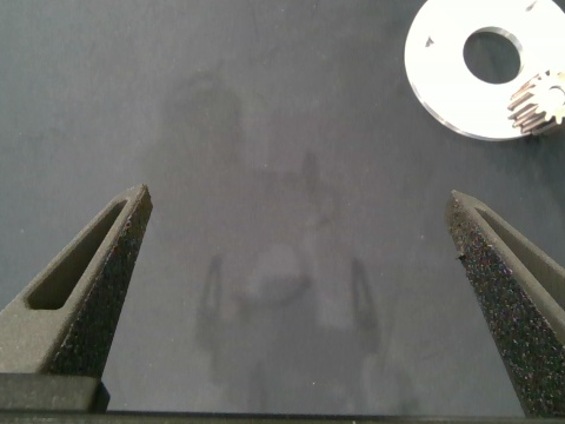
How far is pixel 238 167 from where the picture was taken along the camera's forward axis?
0.948 feet

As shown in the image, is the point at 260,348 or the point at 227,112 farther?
the point at 227,112

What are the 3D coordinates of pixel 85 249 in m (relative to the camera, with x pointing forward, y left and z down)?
(0.092, 0.049, 0.009)

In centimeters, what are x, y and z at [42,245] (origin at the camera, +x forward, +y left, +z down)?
(27.6, 17.9, 2.5)

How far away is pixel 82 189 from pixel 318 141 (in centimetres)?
18.3

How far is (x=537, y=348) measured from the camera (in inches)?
3.29

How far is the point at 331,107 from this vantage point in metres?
0.298

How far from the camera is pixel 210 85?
11.69 inches

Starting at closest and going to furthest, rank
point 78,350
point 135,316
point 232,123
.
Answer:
point 78,350
point 135,316
point 232,123

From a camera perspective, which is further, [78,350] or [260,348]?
[260,348]

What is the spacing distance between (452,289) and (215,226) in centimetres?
17.9

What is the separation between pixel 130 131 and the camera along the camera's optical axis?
290mm

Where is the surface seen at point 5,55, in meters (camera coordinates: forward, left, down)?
(0.295, 0.223, -0.126)

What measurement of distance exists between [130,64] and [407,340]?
29.8 cm

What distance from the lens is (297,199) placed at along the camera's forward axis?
28.7cm

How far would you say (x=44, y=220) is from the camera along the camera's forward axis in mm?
278

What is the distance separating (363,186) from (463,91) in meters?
0.108

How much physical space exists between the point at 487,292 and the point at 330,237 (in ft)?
0.599

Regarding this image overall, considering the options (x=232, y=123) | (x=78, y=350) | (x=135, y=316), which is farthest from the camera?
(x=232, y=123)

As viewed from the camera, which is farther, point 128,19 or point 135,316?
point 128,19

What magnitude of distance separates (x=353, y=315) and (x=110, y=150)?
0.724 ft

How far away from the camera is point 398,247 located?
0.935 feet

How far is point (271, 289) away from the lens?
278mm
